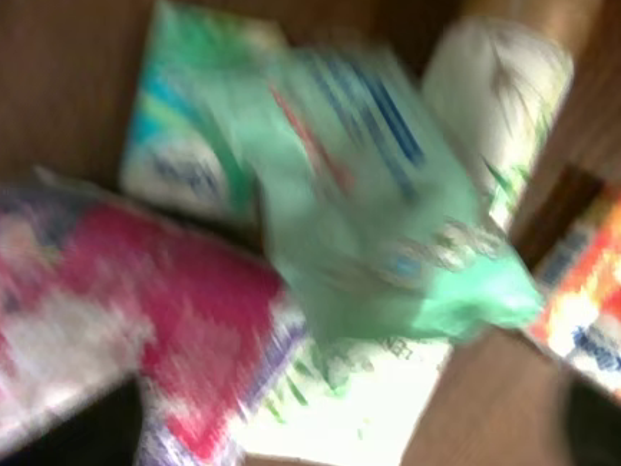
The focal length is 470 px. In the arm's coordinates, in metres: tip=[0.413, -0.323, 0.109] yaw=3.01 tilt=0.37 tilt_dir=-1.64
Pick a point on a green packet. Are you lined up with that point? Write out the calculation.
Green packet: pixel (397, 263)
Spot straight below the gripper: (350, 337)
Error right in the picture ≈ 0.013 m
Error up in the picture ≈ 0.022 m
Picture right, in the arm's axes = (cos(yaw), sin(yaw)) = (cos(3.01), sin(3.01)) = (-0.991, 0.131)
Picture up, in the arm's axes = (-sin(yaw), cos(yaw)) = (-0.131, -0.991)
Move = error right · picture right + error up · picture up = 0.013 · (-0.991, 0.131) + 0.022 · (-0.131, -0.991) = (-0.016, -0.020) m
Goal = tip + move = (0.413, -0.323) + (-0.016, -0.020) = (0.397, -0.343) m
Distance to move = √((-0.016)² + (-0.020)²) = 0.026 m
Lined up (within 0.02 m)? 0.026 ≥ 0.02, so no
